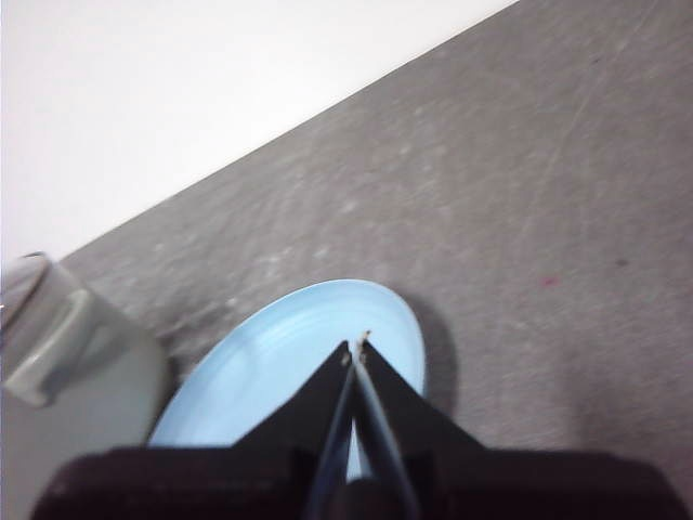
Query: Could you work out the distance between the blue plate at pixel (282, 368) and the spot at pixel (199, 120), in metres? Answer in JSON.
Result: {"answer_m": 0.584}
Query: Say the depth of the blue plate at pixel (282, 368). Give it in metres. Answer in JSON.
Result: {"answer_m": 0.343}
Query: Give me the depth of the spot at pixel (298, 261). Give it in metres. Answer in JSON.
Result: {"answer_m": 0.449}
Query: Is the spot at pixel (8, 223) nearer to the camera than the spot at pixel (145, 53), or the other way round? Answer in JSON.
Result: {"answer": "spot at pixel (145, 53)"}
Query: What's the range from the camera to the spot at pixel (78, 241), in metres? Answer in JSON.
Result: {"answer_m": 0.987}
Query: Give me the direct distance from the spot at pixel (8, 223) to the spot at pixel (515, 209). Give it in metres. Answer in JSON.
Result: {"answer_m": 1.025}
